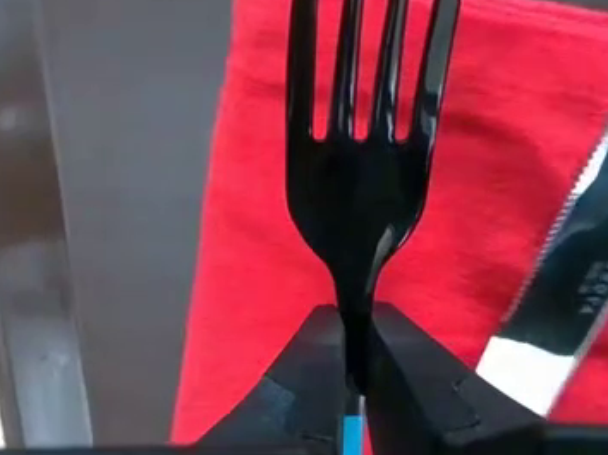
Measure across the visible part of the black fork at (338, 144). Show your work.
Physical span ~ 2.6 cm
Opposite edges: (287, 137), (430, 158)
Span in the image = sqrt((430 - 287)**2 + (158 - 137)**2) = 145 px
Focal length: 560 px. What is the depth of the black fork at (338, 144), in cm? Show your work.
Depth = focal length * physical span / span in the image = 560 * 2.6 / 145 = 10.0 cm
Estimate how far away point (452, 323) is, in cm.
12.7
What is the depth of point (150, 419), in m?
0.194
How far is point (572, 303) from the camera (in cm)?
11.4
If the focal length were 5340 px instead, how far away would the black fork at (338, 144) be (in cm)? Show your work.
Depth = focal length * physical span / span in the image = 5340 * 2.6 / 145 = 95.8 cm
